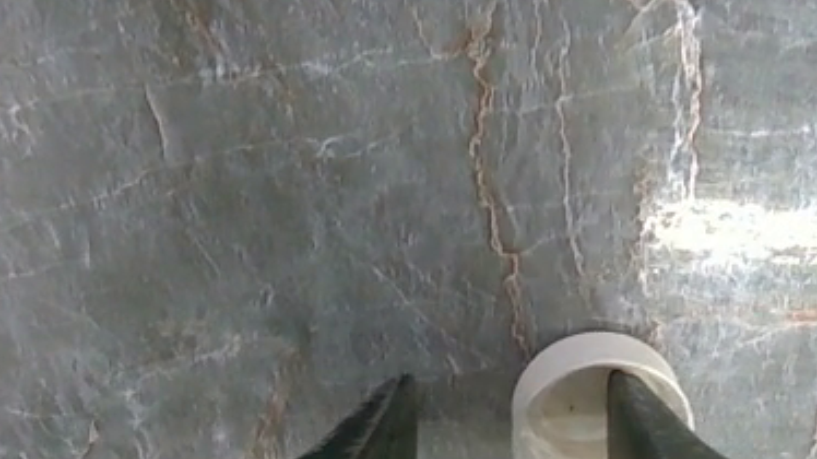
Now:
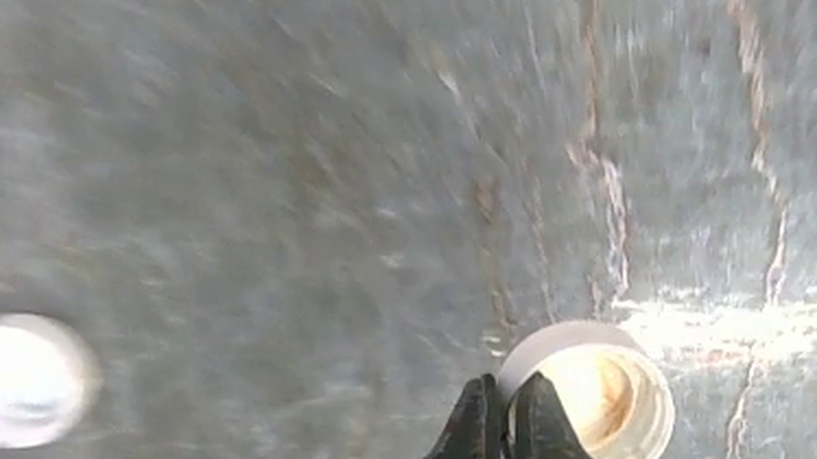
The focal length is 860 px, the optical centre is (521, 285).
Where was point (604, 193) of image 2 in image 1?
[671, 51]
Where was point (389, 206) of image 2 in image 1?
[321, 57]
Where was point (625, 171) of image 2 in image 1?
[709, 16]
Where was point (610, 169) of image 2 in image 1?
[685, 11]
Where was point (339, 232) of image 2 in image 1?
[239, 96]
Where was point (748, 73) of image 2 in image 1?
out of view
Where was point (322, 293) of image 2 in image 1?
[213, 194]
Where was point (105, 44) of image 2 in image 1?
out of view
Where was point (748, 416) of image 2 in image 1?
out of view
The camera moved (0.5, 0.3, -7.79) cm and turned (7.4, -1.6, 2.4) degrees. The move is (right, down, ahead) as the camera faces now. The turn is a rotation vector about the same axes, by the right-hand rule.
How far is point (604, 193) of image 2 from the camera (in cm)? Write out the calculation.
Match in image 1: (671, 51)
Lens distortion: small
Corrected for the turn = (671, 51) rotated by (-7.4, 1.6, -2.4) degrees = (684, 160)
Parallax in x = 684 − 604 = 80 px
Pixels from centre = 684 − 521 = 163 px
Depth = (focal length × move right − pixels from centre × move ahead) / parallax = (860 × 0.5 − 163 × (-7.79)) / 80 = (430 − (-1269.77)) / 80 = 1699.77 / 80 = 21.2 cm
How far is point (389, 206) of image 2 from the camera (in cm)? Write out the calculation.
Match in image 1: (321, 57)
Lens distortion: small
Corrected for the turn = (321, 57) rotated by (-7.4, 1.6, -2.4) degrees = (344, 181)
Parallax in x = 344 − 389 = -45 px
Pixels from centre = 344 − 521 = -177 px
Depth = (focal length × move right − pixels from centre × move ahead) / parallax = (860 × 0.5 − (-177) × (-7.79)) / (-45) = (430 − 1378.83) / (-45) = -948.83 / (-45) = 21.1 cm
